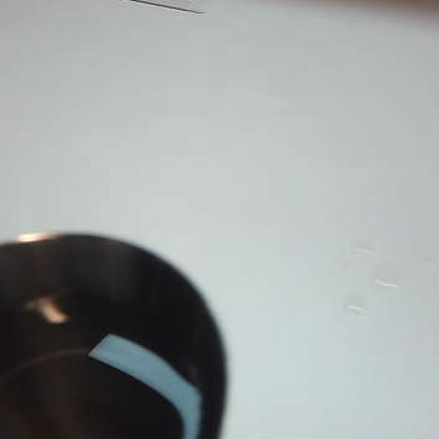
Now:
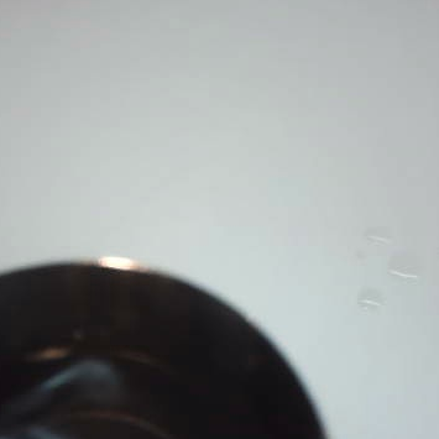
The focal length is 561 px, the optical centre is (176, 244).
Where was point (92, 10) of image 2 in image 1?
[103, 38]
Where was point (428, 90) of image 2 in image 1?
[413, 119]
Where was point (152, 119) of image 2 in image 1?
[158, 139]
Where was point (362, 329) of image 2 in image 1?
[347, 331]
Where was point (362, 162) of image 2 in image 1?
[351, 182]
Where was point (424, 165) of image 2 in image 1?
[407, 186]
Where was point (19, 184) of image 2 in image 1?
[33, 196]
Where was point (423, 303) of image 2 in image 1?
[402, 309]
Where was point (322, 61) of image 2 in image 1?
[316, 90]
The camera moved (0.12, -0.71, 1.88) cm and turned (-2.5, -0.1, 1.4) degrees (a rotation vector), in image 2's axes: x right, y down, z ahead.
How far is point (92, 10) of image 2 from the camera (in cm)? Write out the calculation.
Match in image 1: (103, 38)
Lens distortion: small
Corrected for the turn = (103, 38) rotated by (2.5, 0.1, -1.4) degrees = (97, 12)
Disparity in x = 97 - 92 = 5 px, too small to triangulate
Depth by eye ≈ 35.0 cm
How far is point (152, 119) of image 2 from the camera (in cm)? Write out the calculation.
Match in image 1: (158, 139)
Lens distortion: small
Corrected for the turn = (158, 139) rotated by (2.5, 0.1, -1.4) degrees = (156, 114)
Disparity in y = 114 - 119 = -5 px, too small to triangulate
Depth by eye ≈ 27.3 cm
